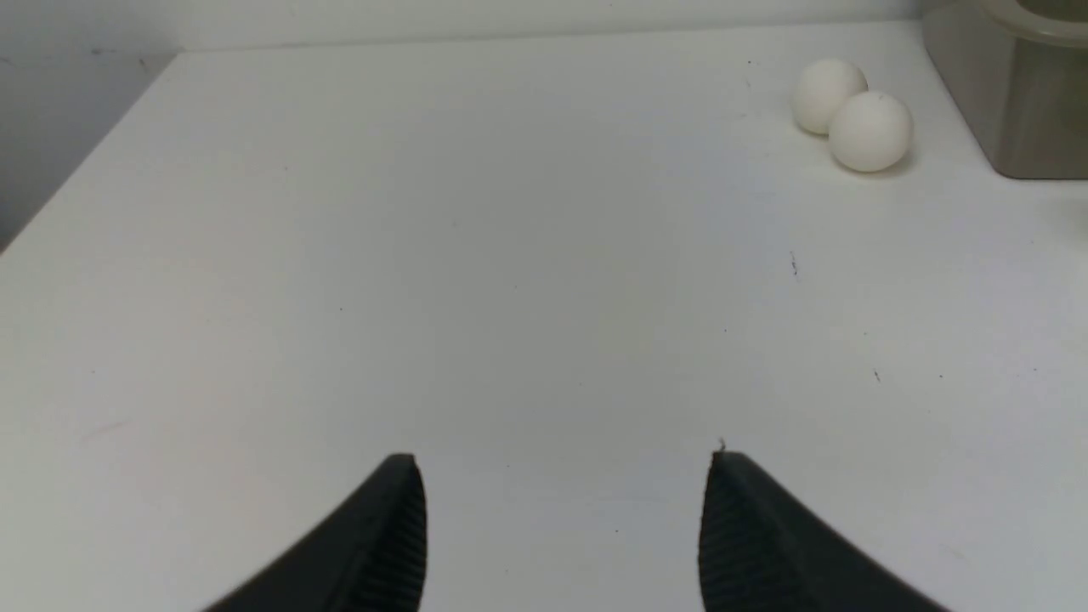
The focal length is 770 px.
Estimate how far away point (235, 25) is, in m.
0.564
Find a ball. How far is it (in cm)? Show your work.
Pixel: (833, 82)
Endpoints: (802, 72), (840, 107)
Span in pixels = sqrt((840 - 802)^2 + (107 - 72)^2) = 52 px
True span ≈ 2.9 cm
Distance from the camera = focal length * true span / span in pixels = 770 * 2.9 / 52 = 42.9 cm
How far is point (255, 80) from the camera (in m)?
0.526
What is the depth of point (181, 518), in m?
0.274
